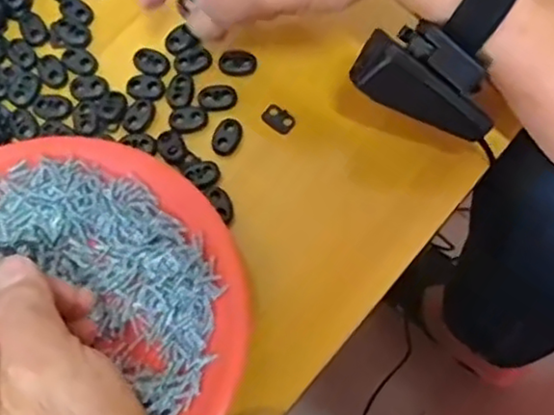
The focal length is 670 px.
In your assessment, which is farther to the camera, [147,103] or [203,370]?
[147,103]

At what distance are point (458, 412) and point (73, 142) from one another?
0.703 metres

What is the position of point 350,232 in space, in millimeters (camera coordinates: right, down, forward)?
(42, 15, 384)

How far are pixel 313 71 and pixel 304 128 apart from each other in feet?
0.109

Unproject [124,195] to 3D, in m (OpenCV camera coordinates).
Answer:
(-0.079, -0.006, 0.359)

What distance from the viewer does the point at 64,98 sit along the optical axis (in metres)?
0.396

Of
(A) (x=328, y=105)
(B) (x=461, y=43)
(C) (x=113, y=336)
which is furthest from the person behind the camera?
(A) (x=328, y=105)

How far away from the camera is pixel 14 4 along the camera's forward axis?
412 millimetres

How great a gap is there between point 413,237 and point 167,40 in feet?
0.600

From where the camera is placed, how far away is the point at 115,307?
0.351 m

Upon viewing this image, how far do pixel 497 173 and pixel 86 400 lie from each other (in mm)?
272

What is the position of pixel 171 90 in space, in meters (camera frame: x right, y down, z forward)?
(-0.059, -0.067, 0.394)

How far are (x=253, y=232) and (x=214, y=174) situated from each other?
0.133 ft

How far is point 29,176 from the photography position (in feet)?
1.185

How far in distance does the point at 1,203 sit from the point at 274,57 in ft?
0.555

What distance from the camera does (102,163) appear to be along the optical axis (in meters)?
0.360

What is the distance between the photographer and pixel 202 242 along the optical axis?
34.3cm

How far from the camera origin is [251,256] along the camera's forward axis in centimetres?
38.4

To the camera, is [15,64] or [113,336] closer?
[113,336]

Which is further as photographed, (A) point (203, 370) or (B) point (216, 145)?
(B) point (216, 145)

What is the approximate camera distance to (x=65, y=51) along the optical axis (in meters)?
0.406

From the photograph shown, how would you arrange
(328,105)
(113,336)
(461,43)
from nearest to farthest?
(461,43) < (113,336) < (328,105)

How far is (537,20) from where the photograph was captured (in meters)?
0.299
